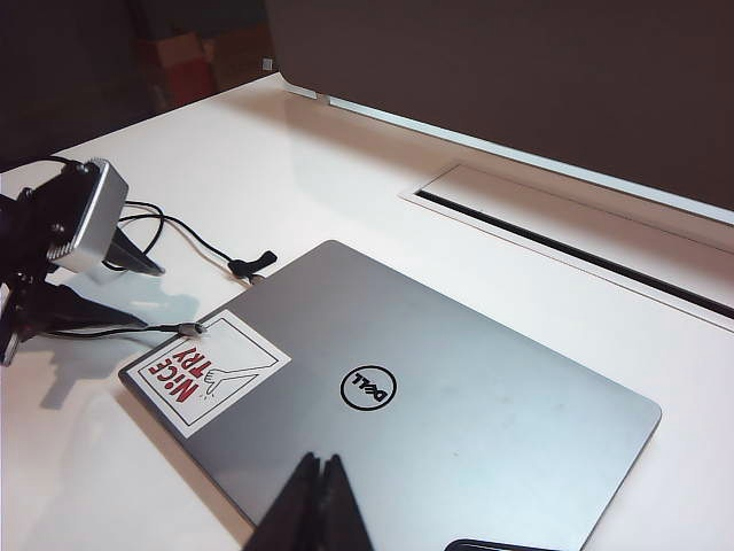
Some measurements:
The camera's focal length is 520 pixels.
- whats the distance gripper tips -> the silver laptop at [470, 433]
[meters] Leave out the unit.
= 0.260
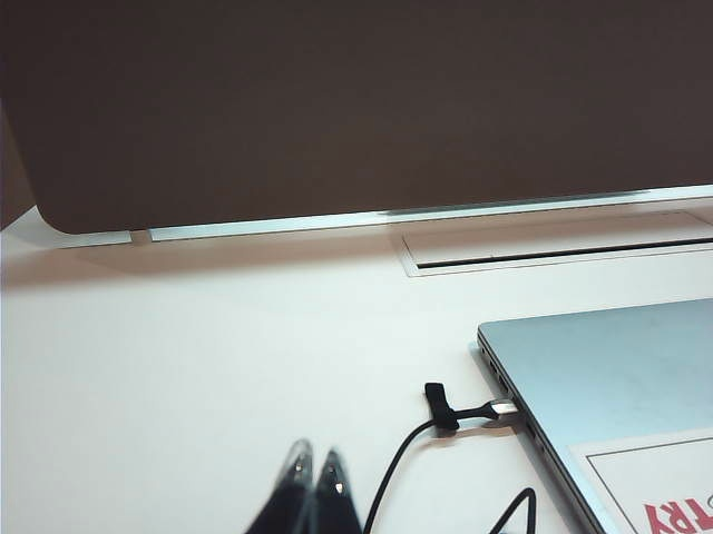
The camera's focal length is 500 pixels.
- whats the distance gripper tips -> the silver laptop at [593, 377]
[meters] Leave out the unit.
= 0.291
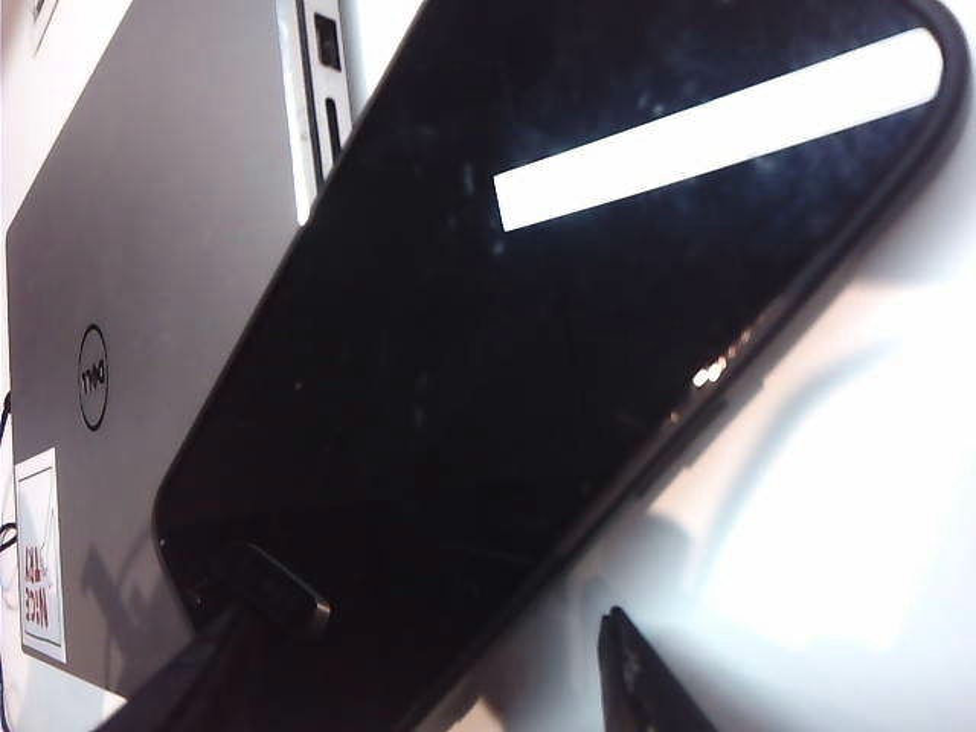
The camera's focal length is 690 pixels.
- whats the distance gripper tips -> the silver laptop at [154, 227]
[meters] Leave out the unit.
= 0.172
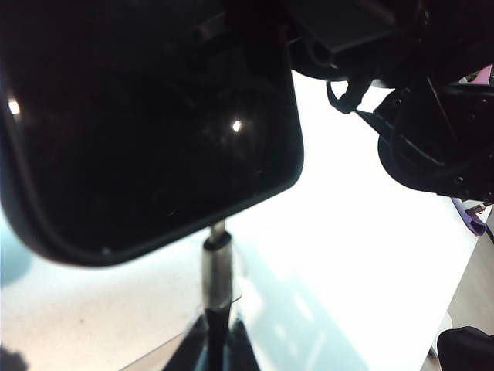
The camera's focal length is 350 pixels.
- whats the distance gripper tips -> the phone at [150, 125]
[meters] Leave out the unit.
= 0.058
